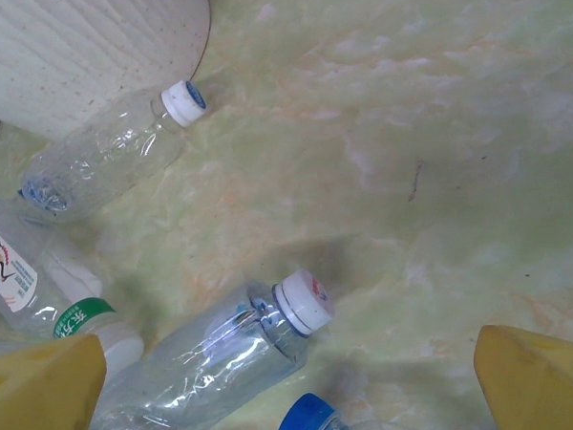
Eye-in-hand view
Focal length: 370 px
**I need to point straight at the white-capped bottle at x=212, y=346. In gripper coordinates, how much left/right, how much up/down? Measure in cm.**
Move the gripper 3.8 cm left and 7.6 cm down.

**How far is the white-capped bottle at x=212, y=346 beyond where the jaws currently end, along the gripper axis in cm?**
The white-capped bottle at x=212, y=346 is 7.4 cm ahead.

